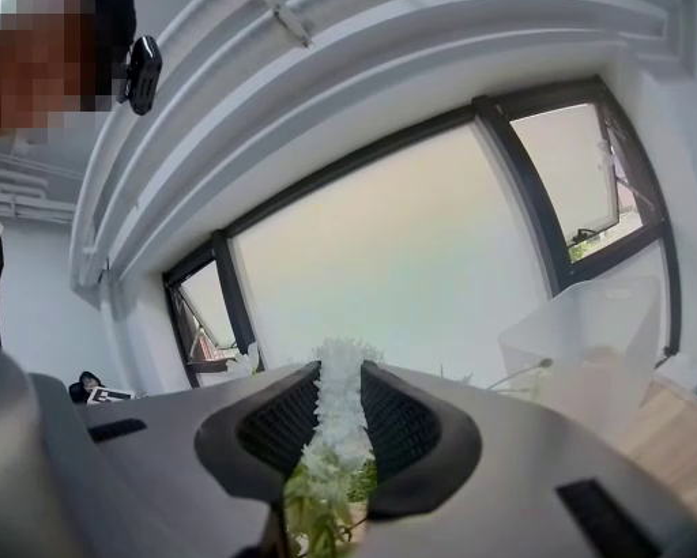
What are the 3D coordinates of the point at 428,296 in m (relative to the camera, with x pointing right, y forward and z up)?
(0.354, 0.885, -0.079)

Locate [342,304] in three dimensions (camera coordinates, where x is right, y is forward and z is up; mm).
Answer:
(-31, 1028, -127)

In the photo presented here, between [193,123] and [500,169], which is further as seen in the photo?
[500,169]

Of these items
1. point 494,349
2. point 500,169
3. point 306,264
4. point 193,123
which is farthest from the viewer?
point 306,264

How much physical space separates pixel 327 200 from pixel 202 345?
1.662 m

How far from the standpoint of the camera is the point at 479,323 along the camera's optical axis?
0.818 m

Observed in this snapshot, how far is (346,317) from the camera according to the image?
1.029m

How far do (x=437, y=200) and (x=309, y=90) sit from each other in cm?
69.9

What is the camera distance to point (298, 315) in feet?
3.679

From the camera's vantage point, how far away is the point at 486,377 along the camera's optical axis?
2.705ft

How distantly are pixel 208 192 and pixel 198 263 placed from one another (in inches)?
25.55

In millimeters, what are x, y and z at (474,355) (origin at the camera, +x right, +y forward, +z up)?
(571, 839, -360)

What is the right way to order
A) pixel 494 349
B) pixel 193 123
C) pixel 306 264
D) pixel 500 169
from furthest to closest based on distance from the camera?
1. pixel 306 264
2. pixel 494 349
3. pixel 500 169
4. pixel 193 123

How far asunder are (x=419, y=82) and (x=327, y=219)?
715 millimetres

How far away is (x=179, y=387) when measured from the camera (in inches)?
51.99

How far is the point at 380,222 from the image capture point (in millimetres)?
916

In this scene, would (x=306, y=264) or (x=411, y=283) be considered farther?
(x=306, y=264)

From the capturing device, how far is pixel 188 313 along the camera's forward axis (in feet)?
4.992

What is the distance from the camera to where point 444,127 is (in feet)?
2.379

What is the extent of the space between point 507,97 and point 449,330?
3.550 ft

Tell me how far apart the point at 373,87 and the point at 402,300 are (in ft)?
2.827

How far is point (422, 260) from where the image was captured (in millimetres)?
875

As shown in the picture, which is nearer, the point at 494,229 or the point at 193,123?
the point at 193,123
